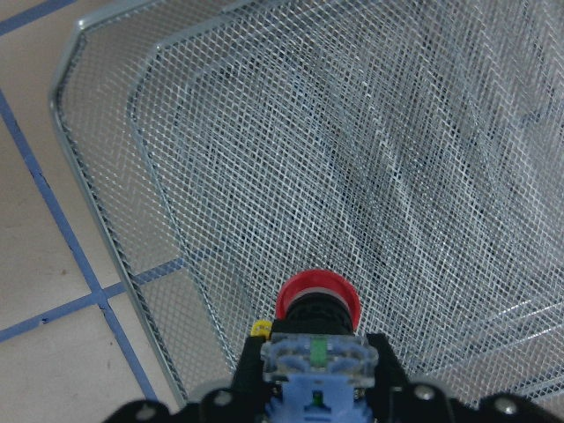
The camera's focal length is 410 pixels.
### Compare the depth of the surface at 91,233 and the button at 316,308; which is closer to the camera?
The button at 316,308.

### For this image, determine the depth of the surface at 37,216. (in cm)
36.0 cm.

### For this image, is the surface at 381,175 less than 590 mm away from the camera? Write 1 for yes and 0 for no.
1

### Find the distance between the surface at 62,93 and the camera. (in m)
0.212 m.

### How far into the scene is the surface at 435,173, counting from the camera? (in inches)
12.3 in.

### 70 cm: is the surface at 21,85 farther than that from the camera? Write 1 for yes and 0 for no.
0

